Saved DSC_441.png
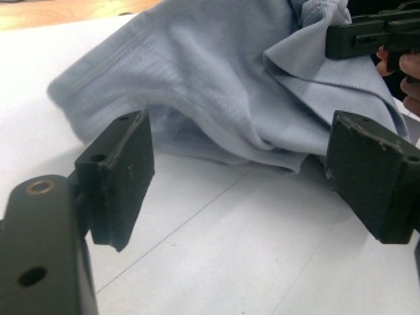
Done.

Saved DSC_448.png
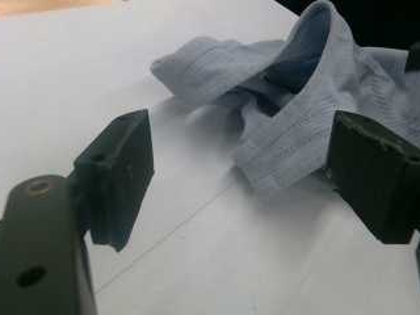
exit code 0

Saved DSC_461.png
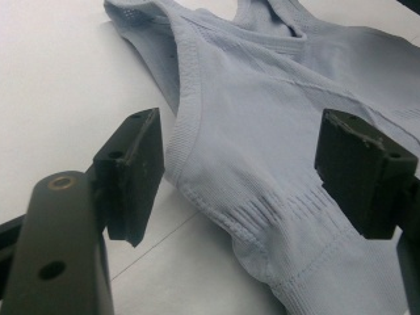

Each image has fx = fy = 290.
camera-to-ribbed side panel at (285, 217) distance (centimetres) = 16.4
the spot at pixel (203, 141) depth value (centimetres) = 17.4
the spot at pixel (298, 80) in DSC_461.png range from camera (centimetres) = 24.9
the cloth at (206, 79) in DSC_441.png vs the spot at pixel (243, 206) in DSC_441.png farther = spot at pixel (243, 206) in DSC_441.png
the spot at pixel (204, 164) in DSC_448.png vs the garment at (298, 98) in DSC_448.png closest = garment at (298, 98) in DSC_448.png
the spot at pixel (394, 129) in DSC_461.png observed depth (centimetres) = 23.9
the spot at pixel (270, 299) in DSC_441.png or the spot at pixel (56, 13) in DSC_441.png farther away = spot at pixel (56, 13) in DSC_441.png
